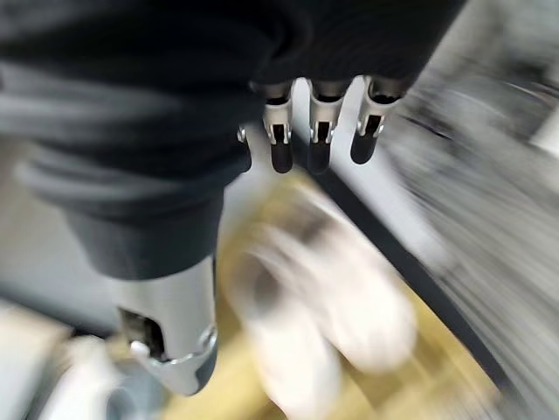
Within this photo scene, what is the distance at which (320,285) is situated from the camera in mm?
328

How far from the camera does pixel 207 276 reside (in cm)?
6.5

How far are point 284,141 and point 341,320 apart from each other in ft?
0.685

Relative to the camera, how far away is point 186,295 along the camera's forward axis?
0.062 meters

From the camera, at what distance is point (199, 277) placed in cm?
6.2

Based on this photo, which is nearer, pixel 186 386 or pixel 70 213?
pixel 70 213

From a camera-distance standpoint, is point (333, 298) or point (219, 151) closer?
point (219, 151)

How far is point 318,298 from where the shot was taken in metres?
0.320

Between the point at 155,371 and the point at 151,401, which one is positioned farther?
the point at 151,401

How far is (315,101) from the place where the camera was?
0.125m

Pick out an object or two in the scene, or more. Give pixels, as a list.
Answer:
- beige slippers (324, 316)

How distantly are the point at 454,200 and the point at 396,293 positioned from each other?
672mm

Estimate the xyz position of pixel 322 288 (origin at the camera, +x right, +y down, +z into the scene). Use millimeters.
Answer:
(66, 77, 324)

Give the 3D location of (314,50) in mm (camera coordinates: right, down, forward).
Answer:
(11, -38, 61)

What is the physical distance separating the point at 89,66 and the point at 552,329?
2.560 feet

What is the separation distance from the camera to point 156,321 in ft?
0.205

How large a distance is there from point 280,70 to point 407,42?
0.100 feet

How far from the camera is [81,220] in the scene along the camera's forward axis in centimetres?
4.9
